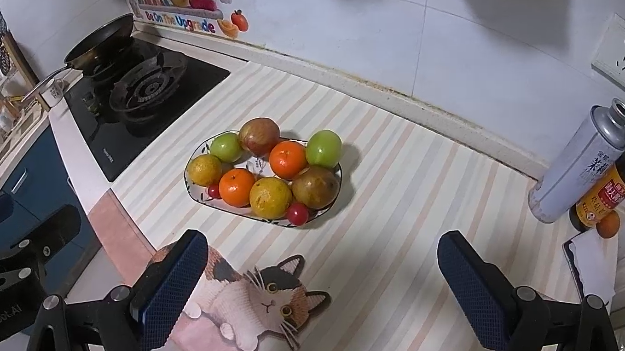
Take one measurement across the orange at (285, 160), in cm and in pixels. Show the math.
Actual size: about 6.2 cm
Opposite edges: (273, 171), (303, 146)
Size in pixels = sqrt((303 - 273)^2 + (171 - 146)^2) = 39 px
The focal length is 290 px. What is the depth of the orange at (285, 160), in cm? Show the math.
Depth = focal length * actual size / size in pixels = 290 * 6.2 / 39 = 46.1 cm
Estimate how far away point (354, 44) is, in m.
0.499
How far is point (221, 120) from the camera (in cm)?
57.6
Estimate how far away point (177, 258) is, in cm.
8.8
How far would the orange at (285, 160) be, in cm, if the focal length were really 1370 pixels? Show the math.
Depth = focal length * actual size / size in pixels = 1370 * 6.2 / 39 = 217.8 cm
